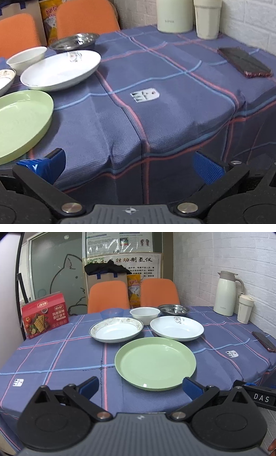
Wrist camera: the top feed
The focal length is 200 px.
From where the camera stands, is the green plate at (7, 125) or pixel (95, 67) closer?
the green plate at (7, 125)
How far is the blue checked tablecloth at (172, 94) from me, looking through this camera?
12.0 in
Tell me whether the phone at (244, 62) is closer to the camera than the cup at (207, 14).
yep
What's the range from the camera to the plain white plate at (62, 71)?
16.3 in
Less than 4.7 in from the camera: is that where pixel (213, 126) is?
nope
